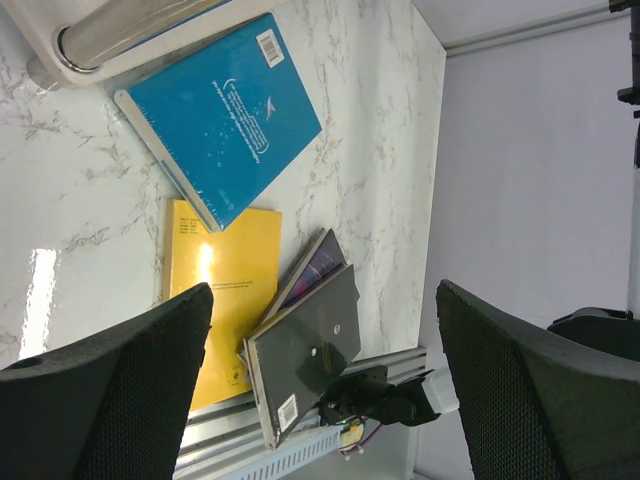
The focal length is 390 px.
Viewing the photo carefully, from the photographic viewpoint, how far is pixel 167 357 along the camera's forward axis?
108 mm

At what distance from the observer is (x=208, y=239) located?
0.41m

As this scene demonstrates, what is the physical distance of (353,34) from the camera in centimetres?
61.8

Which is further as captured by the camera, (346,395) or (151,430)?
(346,395)

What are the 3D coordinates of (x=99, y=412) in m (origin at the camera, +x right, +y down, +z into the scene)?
(-0.045, 0.034, 0.077)

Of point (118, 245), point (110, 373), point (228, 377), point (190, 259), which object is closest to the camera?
point (110, 373)

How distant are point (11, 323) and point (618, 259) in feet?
2.94

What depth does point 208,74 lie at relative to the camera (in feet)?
1.23

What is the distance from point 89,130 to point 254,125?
159 millimetres

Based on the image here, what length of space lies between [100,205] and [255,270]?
18.0 cm

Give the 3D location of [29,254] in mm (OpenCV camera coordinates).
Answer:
(-225, 10, 295)

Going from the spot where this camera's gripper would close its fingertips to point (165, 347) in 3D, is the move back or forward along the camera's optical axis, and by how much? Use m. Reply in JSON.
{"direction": "back", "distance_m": 0.043}

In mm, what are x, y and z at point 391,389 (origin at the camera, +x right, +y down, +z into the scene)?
(103, 233, 612)

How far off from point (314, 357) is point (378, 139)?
40.0cm

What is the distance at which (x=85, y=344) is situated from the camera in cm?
9.0

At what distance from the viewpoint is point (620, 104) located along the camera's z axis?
2.451 ft

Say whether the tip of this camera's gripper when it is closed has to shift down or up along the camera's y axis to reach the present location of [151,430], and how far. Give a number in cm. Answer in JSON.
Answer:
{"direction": "down", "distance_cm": 3.0}

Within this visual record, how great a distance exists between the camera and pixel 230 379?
1.438 feet

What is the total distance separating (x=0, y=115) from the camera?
27.7 cm

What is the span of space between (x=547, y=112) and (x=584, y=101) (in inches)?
2.63

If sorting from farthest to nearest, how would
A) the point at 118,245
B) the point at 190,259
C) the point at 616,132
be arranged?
1. the point at 616,132
2. the point at 190,259
3. the point at 118,245

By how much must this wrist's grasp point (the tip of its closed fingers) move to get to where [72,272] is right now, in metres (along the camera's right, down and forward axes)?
(-0.207, 0.007, 0.170)

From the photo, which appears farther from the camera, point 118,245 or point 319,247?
point 319,247

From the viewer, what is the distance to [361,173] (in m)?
0.66

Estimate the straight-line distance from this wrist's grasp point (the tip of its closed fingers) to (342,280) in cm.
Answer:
39.1

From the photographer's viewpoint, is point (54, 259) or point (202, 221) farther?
point (202, 221)

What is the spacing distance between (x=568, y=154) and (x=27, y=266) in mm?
897
